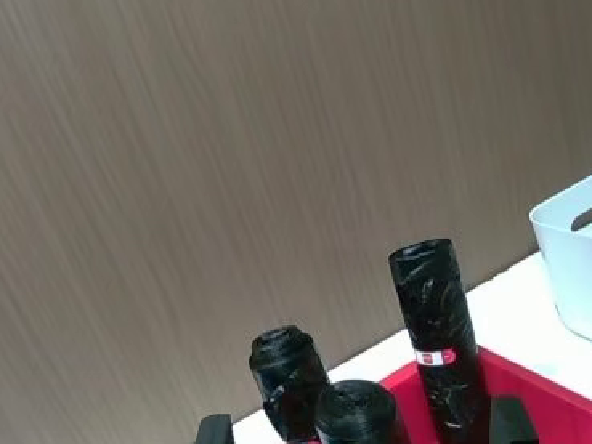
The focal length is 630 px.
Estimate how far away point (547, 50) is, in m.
0.692
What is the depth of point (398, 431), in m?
0.300
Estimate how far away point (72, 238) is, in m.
0.507
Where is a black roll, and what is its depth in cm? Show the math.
Location: (424, 268)
Opposite edges: (417, 363), (476, 348)
Size in the image = sqrt((476 - 417)^2 + (363 - 348)^2) = 61 px
Real size ≈ 4.3 cm
Distance from the camera = focal length * real size / size in the image = 630 * 4.3 / 61 = 44.4 cm
